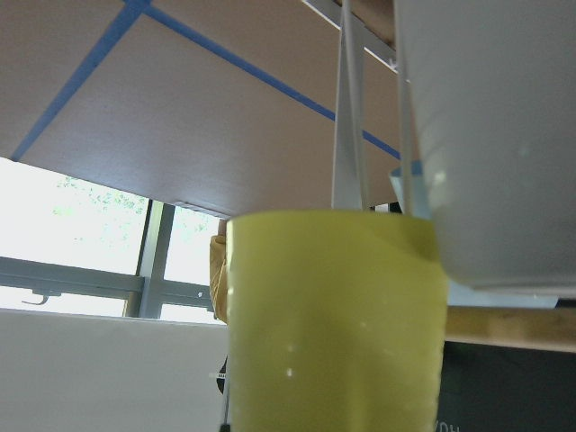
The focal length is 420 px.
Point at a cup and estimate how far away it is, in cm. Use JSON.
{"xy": [337, 292], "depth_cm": 9.0}
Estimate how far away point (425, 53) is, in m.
0.095
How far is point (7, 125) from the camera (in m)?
0.433
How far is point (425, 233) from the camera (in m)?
0.096
